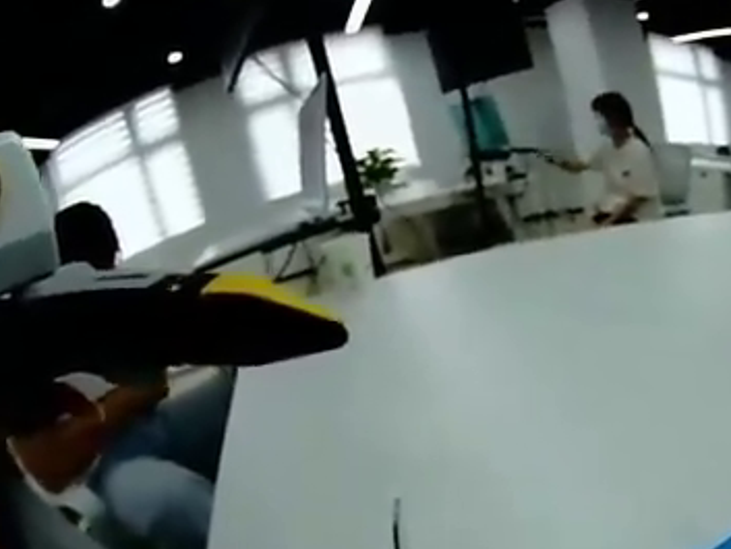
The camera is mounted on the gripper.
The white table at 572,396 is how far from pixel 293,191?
about 406.5 centimeters
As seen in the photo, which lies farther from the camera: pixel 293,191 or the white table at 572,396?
pixel 293,191
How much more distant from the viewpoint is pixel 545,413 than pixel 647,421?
about 3.9 centimeters
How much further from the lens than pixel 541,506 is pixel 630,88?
about 303.0 centimeters
